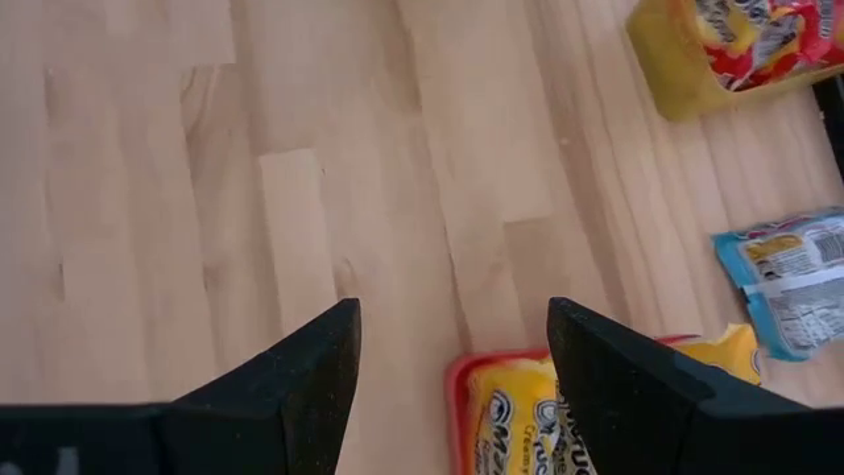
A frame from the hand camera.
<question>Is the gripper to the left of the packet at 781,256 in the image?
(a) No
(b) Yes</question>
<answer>b</answer>
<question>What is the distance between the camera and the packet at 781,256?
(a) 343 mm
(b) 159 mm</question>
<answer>a</answer>
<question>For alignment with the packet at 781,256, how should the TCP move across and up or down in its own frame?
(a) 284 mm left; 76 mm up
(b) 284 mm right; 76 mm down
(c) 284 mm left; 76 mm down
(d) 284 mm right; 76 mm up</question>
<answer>b</answer>
